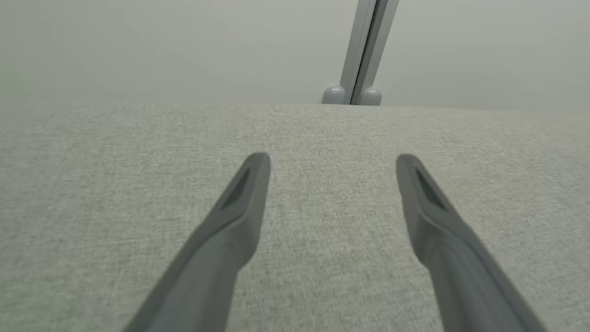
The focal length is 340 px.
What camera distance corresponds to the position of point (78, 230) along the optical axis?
0.153 meters

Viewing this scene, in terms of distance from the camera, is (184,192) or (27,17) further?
(27,17)

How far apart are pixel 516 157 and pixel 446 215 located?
0.663 ft

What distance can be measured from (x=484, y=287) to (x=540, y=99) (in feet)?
2.628

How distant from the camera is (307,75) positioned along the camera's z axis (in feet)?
1.795

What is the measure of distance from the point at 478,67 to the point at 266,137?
54.1 cm

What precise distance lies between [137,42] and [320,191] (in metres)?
0.418

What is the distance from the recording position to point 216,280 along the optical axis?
7.4 cm

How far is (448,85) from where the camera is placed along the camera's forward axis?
1.982 feet

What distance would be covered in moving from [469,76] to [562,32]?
202mm

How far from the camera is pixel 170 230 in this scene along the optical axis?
0.513 feet

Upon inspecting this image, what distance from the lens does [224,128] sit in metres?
0.231

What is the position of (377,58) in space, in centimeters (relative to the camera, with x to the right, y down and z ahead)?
(14.1, -18.4, 55.0)

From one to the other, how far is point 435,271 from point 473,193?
0.461ft

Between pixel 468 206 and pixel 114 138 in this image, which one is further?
pixel 114 138

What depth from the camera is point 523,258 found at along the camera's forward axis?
15.4 centimetres

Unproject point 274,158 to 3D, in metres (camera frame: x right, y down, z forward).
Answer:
(-0.012, -0.005, 0.206)

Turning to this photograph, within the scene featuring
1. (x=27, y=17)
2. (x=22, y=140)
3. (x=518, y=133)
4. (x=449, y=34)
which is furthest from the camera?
(x=449, y=34)

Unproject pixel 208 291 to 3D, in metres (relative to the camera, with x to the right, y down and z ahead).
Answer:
(-0.017, 0.025, 0.072)

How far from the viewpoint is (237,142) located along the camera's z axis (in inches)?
8.54

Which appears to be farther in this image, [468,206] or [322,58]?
[322,58]

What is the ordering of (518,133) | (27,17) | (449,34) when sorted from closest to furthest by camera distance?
(518,133) → (27,17) → (449,34)

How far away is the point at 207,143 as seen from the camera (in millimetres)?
214
